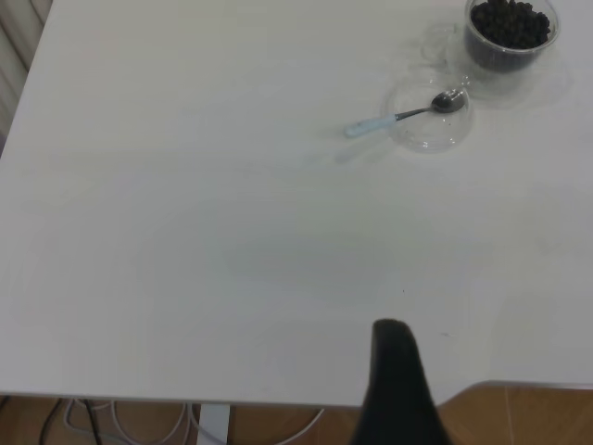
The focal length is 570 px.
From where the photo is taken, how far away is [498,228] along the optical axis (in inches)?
20.06

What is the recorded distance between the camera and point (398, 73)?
0.585 m

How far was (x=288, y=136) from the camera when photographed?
21.68 inches

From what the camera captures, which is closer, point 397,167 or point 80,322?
point 80,322

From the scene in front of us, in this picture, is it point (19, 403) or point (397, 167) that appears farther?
point (19, 403)

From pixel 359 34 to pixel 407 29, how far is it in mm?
52

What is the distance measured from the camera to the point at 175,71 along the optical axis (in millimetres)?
583

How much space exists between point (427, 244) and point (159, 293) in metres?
0.236

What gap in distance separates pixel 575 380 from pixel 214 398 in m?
0.284

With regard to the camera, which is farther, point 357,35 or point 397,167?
point 357,35

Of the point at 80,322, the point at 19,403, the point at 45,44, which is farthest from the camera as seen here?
the point at 19,403

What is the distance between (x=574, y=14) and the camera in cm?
62.3

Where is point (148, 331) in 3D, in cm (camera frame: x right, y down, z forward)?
(-12.6, 8.4, 46.6)

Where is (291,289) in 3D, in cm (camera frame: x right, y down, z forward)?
(-1.0, 5.2, 48.3)

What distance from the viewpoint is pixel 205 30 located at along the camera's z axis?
0.608 metres

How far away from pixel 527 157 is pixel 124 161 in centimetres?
38.1

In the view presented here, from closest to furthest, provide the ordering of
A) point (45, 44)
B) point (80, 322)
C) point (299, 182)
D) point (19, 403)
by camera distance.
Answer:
point (80, 322) → point (299, 182) → point (45, 44) → point (19, 403)

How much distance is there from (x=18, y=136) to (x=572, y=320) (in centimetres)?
52.5

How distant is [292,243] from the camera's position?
50.2 centimetres

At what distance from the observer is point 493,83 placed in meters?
0.566

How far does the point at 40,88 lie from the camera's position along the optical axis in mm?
572

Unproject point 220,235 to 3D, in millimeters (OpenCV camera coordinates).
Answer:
(-74, 6, 504)

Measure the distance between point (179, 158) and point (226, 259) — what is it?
0.115 m
